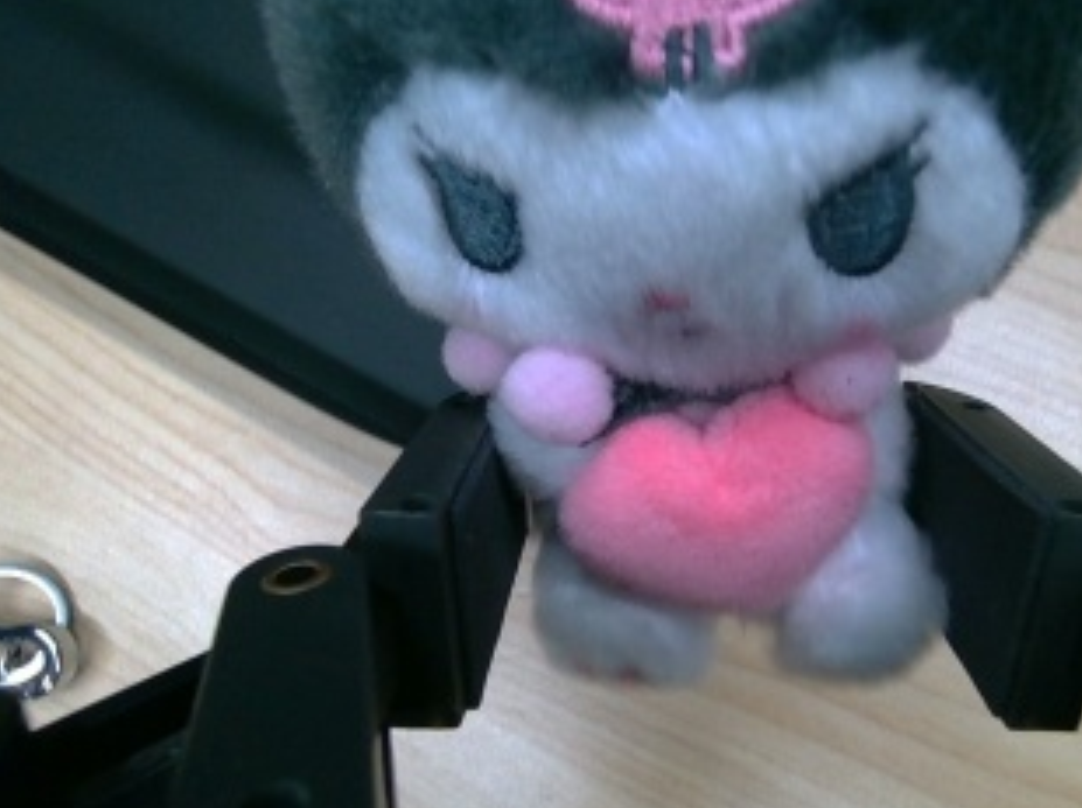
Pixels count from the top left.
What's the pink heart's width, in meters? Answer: 0.026 m
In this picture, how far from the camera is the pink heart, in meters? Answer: 0.077 m or so.
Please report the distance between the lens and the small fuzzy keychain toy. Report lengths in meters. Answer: Estimated at 0.065 m.
